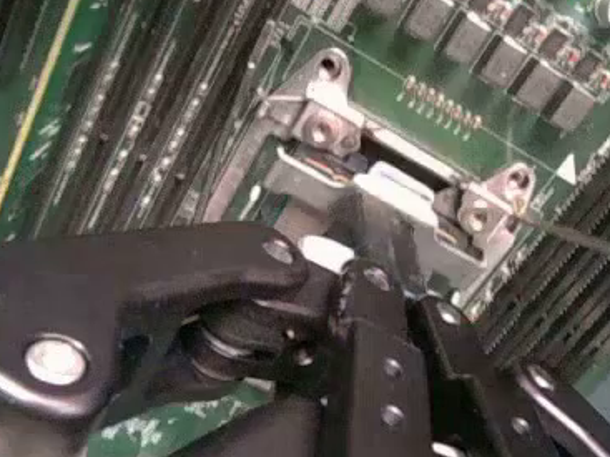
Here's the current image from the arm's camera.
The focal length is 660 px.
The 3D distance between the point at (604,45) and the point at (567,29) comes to 1 cm.
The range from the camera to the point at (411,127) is 18 cm.
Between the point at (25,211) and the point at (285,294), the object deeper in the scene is the point at (25,211).
